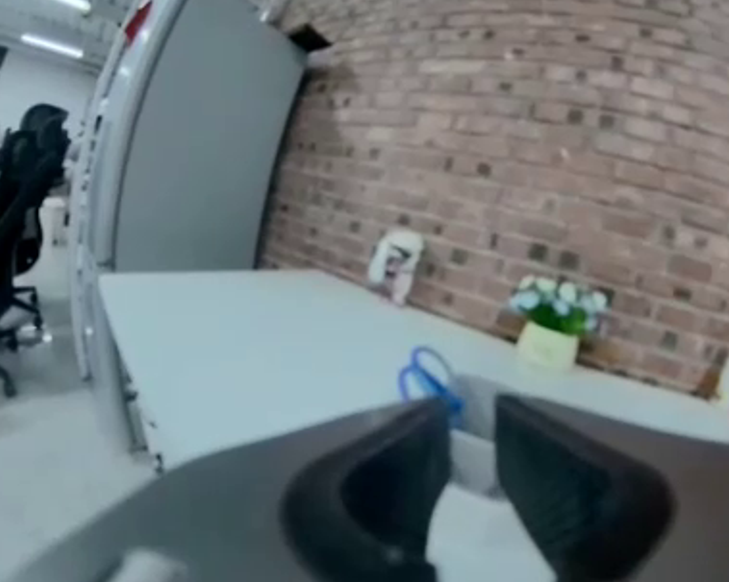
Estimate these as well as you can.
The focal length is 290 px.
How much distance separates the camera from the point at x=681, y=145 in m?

Around 0.322 meters.

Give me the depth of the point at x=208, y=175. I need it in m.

Around 0.874 meters.

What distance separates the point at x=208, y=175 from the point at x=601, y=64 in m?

Around 1.145 meters.

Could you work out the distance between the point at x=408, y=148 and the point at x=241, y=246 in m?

Around 0.677 meters.

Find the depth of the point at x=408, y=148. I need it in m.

Around 0.755 meters.

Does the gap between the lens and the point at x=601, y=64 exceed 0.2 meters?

Yes.

